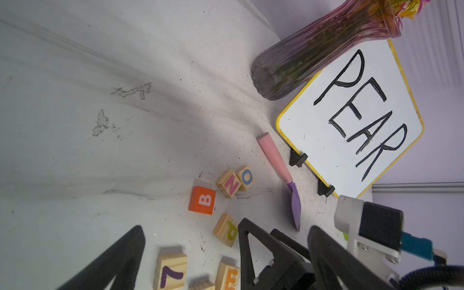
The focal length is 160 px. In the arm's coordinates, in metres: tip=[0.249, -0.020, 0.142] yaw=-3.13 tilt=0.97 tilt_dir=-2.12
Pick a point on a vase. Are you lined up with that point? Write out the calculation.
Vase: pixel (363, 20)
Spot straight below the gripper: (161, 216)
Offset right in the image ~ 0.185 m
Offset up in the image ~ 0.237 m
Image right, in the arm's axes = (cos(yaw), sin(yaw)) = (cos(-3.13), sin(-3.13)) = (-1.000, -0.012)
Image up, in the arm's axes = (-sin(yaw), cos(yaw)) = (0.012, -1.000)
Move = offset right * image right + offset up * image up = 0.185 * (-1.000, -0.012) + 0.237 * (0.012, -1.000) = (-0.182, -0.239) m
Goal = tip + move = (0.249, -0.020) + (-0.182, -0.239) = (0.067, -0.259) m
Distance to move = sqrt((-0.182)**2 + (-0.239)**2) = 0.300 m
Lined up (within 0.02 m)? 0.300 >= 0.02, so no
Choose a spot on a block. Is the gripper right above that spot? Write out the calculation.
Block: pixel (171, 264)
Spot straight below the gripper: (161, 216)
Offset right in the image ~ 0.011 m
Offset up in the image ~ -0.044 m
Image right, in the arm's axes = (cos(yaw), sin(yaw)) = (cos(-3.13), sin(-3.13)) = (-1.000, -0.012)
Image up, in the arm's axes = (-sin(yaw), cos(yaw)) = (0.012, -1.000)
Move = offset right * image right + offset up * image up = 0.011 * (-1.000, -0.012) + (-0.044) * (0.012, -1.000) = (-0.012, 0.044) m
Goal = tip + move = (0.249, -0.020) + (-0.012, 0.044) = (0.237, 0.024) m
Distance to move = sqrt((-0.012)**2 + 0.044**2) = 0.046 m
Lined up (within 0.02 m)? 0.046 >= 0.02, so no
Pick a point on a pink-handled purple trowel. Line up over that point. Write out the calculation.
Pink-handled purple trowel: pixel (264, 140)
Spot straight below the gripper: (161, 216)
Offset right in the image ~ 0.171 m
Offset up in the image ~ 0.117 m
Image right, in the arm's axes = (cos(yaw), sin(yaw)) = (cos(-3.13), sin(-3.13)) = (-1.000, -0.012)
Image up, in the arm's axes = (-sin(yaw), cos(yaw)) = (0.012, -1.000)
Move = offset right * image right + offset up * image up = 0.171 * (-1.000, -0.012) + 0.117 * (0.012, -1.000) = (-0.170, -0.119) m
Goal = tip + move = (0.249, -0.020) + (-0.170, -0.119) = (0.079, -0.139) m
Distance to move = sqrt((-0.170)**2 + (-0.119)**2) = 0.208 m
Lined up to begin with (within 0.02 m)? 0.208 >= 0.02, so no
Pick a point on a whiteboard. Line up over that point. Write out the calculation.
Whiteboard: pixel (329, 130)
Spot straight below the gripper: (161, 216)
Offset right in the image ~ 0.328 m
Offset up in the image ~ 0.155 m
Image right, in the arm's axes = (cos(yaw), sin(yaw)) = (cos(-3.13), sin(-3.13)) = (-1.000, -0.012)
Image up, in the arm's axes = (-sin(yaw), cos(yaw)) = (0.012, -1.000)
Move = offset right * image right + offset up * image up = 0.328 * (-1.000, -0.012) + 0.155 * (0.012, -1.000) = (-0.326, -0.159) m
Goal = tip + move = (0.249, -0.020) + (-0.326, -0.159) = (-0.077, -0.179) m
Distance to move = sqrt((-0.326)**2 + (-0.159)**2) = 0.363 m
Lined up to begin with (within 0.02 m)? 0.363 >= 0.02, so no
